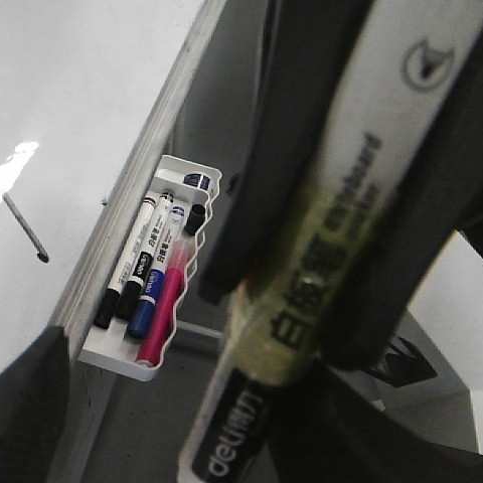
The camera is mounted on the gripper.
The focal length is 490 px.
Operator: vertical offset of the white-and-black marker pen at [244, 434] from the tool axis in the gripper's own frame in cm?
Robot: down by 0.2
Operator: Camera view: the white-and-black marker pen at [244, 434] left or right of the gripper?
Robot: right
Operator: What's the z-distance of the white-and-black marker pen at [244, 434] from the camera in cm? Leave out the unit.
Robot: 9.9
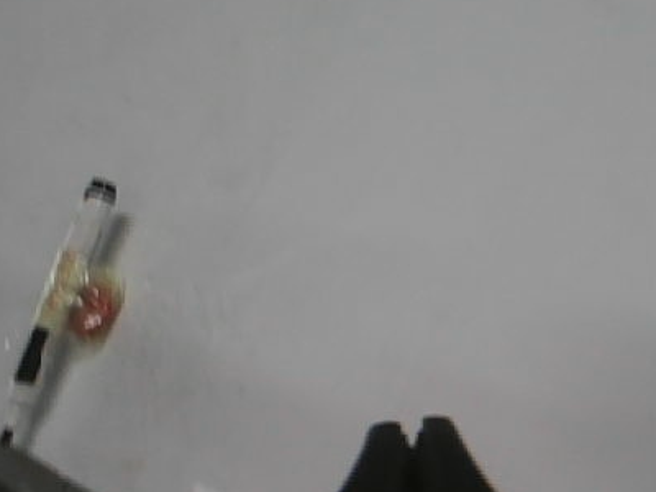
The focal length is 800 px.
Operator: Camera view: the marker left or right of the gripper?
Robot: left
Operator: What's the z-distance of the marker from the camera in cm? Leave out the unit.
Robot: 40.0
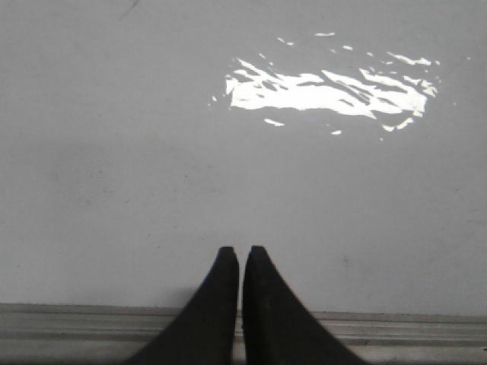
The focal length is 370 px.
Operator: Camera view: the ledge at [92, 328] left or right of the gripper?
Robot: left
Operator: What's the z-distance of the ledge at [92, 328] from the camera in cm? Leave out the unit.
Robot: 13.5
